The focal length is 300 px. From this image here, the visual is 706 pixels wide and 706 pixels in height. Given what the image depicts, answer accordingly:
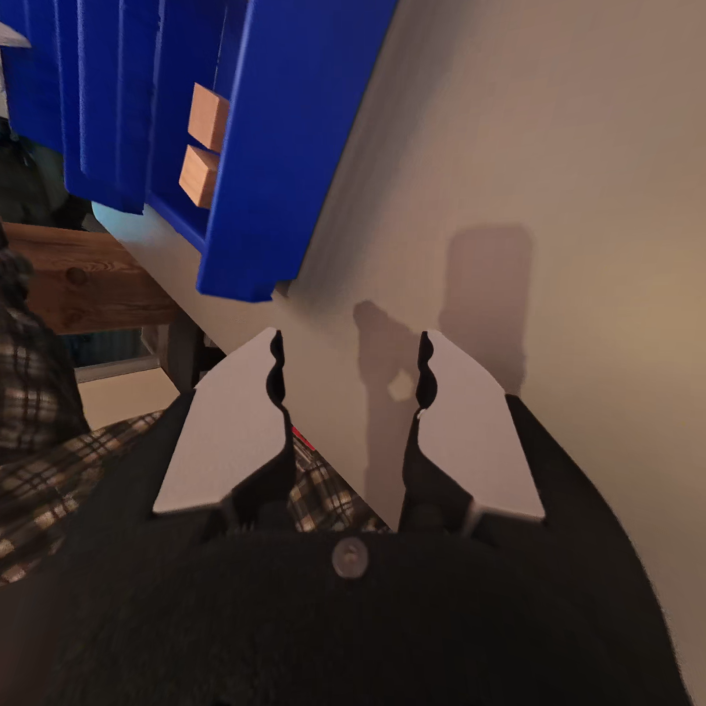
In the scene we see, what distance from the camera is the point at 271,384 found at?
0.094 meters

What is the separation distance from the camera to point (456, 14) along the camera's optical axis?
0.565ft

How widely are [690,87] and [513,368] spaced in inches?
5.72

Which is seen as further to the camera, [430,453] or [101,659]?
[430,453]

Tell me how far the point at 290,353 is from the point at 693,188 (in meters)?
0.289

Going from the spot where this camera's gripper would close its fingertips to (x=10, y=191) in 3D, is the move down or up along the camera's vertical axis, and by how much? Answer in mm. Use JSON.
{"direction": "up", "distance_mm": 942}

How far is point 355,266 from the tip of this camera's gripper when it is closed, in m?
0.117

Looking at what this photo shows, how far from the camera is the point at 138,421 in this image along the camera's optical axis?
1.308ft

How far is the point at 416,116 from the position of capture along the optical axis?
195 millimetres

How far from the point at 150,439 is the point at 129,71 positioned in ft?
1.151

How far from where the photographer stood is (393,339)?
9.26 inches

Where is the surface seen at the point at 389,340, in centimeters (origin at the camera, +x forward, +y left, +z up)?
(23.7, -2.9, 1.0)

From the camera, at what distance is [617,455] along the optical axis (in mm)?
165

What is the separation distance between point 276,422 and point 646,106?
0.696ft

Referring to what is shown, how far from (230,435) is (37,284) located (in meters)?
0.772

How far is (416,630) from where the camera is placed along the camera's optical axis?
0.136 feet

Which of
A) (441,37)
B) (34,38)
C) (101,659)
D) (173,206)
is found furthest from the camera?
(34,38)

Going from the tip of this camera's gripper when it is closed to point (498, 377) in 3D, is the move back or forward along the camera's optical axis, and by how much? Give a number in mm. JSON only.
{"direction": "forward", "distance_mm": 51}

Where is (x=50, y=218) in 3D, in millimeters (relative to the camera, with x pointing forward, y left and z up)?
(1692, 1728, 766)

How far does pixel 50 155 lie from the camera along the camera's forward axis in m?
1.713

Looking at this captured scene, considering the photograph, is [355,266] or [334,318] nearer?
[355,266]

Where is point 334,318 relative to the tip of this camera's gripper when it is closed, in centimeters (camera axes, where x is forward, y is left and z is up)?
(12.2, 1.7, 2.2)

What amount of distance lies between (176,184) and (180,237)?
0.262 ft

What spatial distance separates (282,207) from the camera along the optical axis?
8.42 inches

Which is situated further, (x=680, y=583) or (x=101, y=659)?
(x=680, y=583)

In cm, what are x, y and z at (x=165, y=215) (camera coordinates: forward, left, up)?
(30.2, 19.1, 14.0)

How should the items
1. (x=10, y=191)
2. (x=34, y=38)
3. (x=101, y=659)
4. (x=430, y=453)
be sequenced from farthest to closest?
(x=10, y=191)
(x=34, y=38)
(x=430, y=453)
(x=101, y=659)
